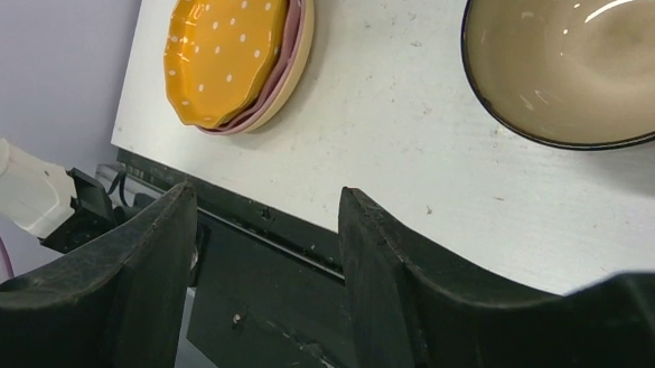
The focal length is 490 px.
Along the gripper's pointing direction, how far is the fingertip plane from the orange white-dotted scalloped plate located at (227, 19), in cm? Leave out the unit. 32
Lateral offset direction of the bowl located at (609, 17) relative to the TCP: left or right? right
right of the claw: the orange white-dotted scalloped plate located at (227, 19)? No
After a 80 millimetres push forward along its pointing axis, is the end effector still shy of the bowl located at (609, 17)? Yes
